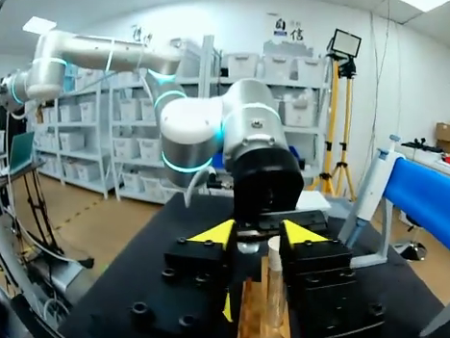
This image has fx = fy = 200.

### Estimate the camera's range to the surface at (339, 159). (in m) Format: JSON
{"result_m": 2.18}

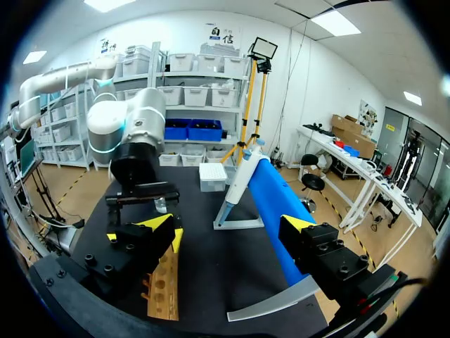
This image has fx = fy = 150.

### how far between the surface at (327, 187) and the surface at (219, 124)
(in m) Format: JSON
{"result_m": 2.08}

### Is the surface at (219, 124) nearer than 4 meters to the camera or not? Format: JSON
{"result": true}

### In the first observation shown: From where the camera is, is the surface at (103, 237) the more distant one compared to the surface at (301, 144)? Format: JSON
{"result": false}

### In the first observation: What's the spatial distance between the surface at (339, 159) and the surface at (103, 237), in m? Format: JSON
{"result_m": 2.72}

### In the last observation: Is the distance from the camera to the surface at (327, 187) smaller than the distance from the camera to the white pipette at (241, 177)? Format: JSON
{"result": false}

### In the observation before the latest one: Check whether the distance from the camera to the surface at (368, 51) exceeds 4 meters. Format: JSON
{"result": false}

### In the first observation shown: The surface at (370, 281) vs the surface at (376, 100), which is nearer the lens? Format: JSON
{"result": "surface at (370, 281)"}

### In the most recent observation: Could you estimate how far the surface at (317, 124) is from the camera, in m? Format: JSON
{"result_m": 2.57}

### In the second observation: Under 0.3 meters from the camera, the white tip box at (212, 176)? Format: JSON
{"result": false}

